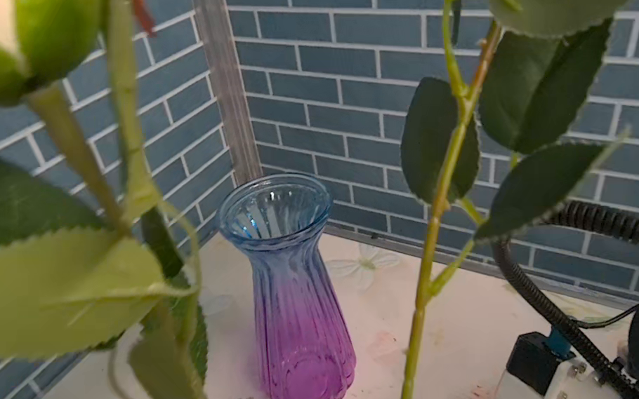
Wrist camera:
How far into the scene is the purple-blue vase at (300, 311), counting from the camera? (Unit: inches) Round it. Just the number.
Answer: 17
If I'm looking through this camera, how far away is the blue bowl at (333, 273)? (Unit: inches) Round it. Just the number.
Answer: blue bowl not found
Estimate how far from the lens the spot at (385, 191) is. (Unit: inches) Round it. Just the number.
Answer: 29
